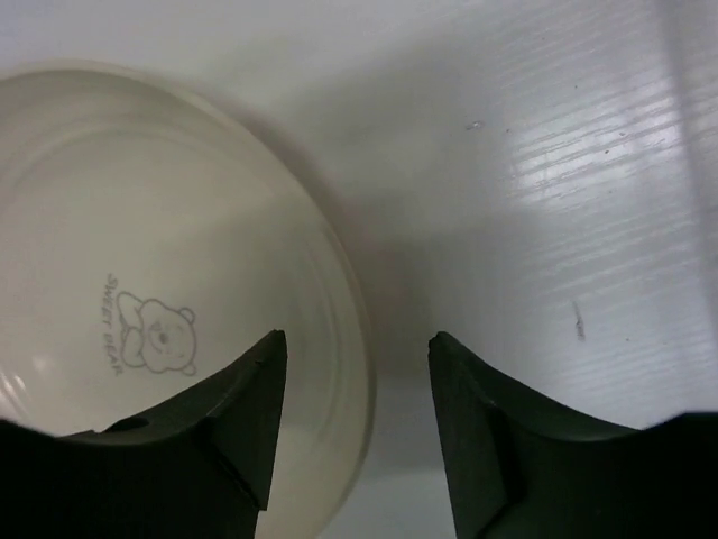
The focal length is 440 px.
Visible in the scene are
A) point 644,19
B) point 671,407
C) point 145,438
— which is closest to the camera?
point 145,438

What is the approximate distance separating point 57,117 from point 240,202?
6.9 cm

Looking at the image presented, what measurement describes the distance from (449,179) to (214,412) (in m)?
0.09

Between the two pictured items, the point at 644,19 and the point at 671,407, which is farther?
the point at 671,407

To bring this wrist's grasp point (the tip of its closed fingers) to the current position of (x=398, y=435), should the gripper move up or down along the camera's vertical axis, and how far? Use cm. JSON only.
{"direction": "down", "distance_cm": 3.7}

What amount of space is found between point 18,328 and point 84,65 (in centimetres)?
11.1

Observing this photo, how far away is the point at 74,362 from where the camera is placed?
0.18m

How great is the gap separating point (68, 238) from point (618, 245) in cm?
18.9

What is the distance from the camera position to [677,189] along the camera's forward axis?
12.2 centimetres

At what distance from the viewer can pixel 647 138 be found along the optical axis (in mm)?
120

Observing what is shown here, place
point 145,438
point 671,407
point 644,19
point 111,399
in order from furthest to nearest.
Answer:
point 111,399 > point 671,407 > point 644,19 > point 145,438

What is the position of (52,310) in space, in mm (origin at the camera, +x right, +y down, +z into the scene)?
(-125, 14, 173)

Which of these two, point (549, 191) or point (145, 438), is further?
point (549, 191)

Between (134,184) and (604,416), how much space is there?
6.97 inches

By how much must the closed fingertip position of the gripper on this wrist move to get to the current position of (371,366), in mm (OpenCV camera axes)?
(4, 10, 5)

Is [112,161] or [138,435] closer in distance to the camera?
[138,435]

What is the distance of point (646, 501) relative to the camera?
0.04m

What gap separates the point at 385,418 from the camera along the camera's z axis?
0.16 m

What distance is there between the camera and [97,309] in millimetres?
169

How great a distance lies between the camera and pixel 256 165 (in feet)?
0.47

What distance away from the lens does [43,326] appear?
0.578 ft

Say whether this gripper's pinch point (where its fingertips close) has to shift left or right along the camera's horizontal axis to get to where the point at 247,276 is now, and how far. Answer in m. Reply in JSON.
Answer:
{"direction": "left", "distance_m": 0.039}

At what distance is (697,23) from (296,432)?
175 millimetres

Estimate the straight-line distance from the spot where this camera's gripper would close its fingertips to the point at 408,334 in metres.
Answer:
0.02

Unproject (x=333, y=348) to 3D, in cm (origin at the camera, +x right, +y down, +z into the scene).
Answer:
(-1.2, 2.6, 15.4)

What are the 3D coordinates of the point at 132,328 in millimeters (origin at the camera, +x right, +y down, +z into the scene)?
(-90, 20, 168)

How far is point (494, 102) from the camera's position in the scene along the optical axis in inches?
4.97
